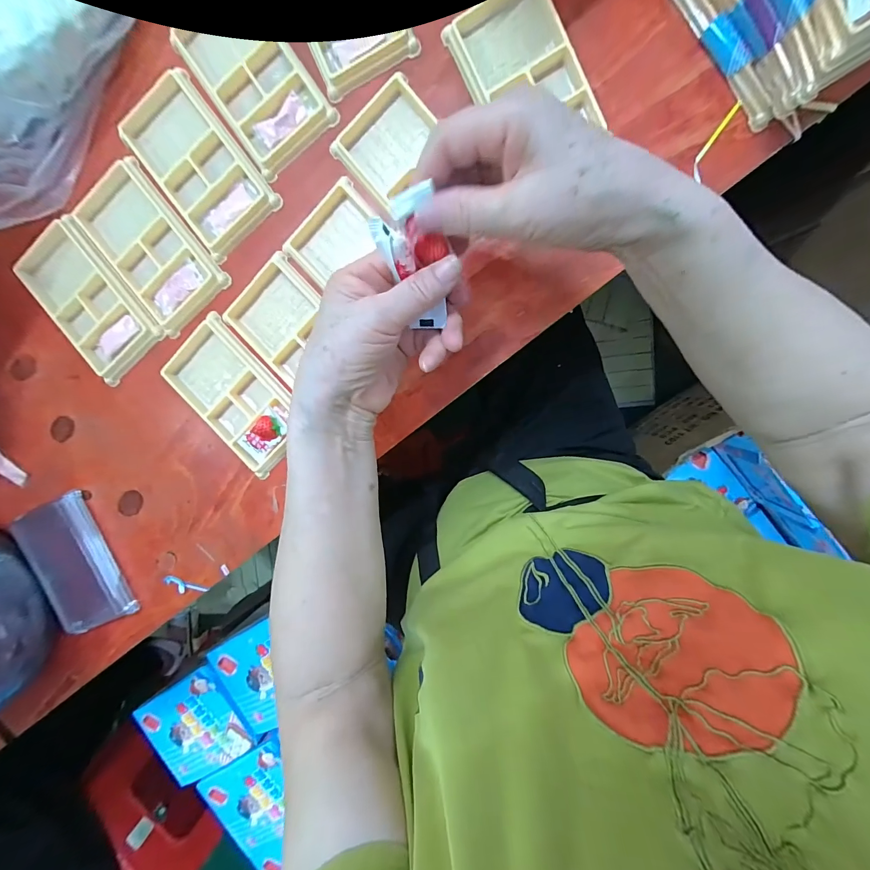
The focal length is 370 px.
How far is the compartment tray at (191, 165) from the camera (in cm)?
32.0
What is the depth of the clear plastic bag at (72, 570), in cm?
37.9
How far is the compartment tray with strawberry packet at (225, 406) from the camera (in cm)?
33.8
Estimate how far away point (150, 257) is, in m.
0.322
